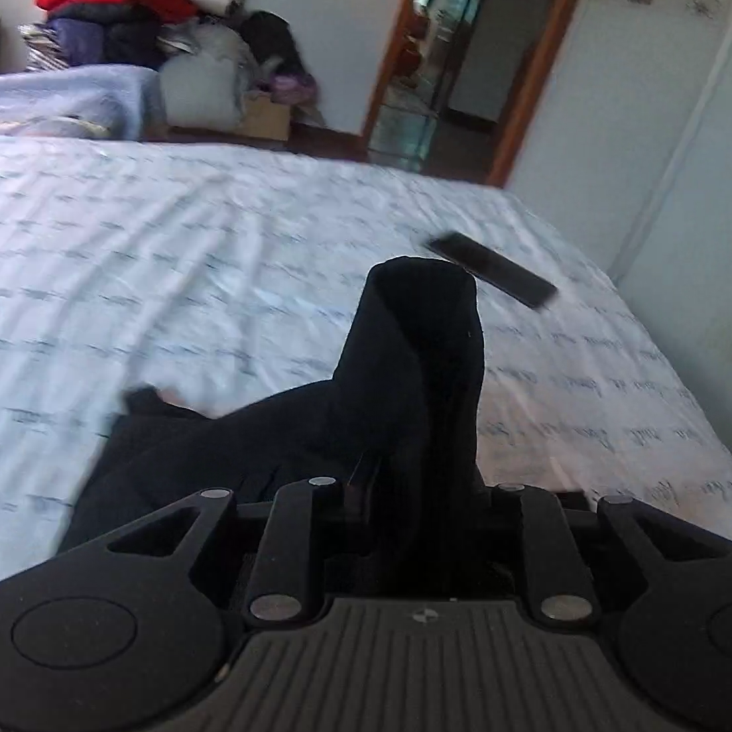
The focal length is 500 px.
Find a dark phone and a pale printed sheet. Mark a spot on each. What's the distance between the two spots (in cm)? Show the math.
Dark phone: pixel (492, 268), depth: about 59.7 cm
Pale printed sheet: pixel (98, 275), depth: about 37.8 cm
Difference in the image plane: about 38.2 cm
Depth difference = 59.7 - 37.8 = 21.9 cm
Total distance = sqrt(difference in the image plane^2 + depth difference^2) = sqrt(38.2^2 + 21.9^2) = 44.0 cm
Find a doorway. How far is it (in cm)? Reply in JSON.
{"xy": [449, 36], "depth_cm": 373.1}
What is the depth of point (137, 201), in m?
0.493
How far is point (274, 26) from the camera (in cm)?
192.9
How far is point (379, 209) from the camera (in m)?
0.638
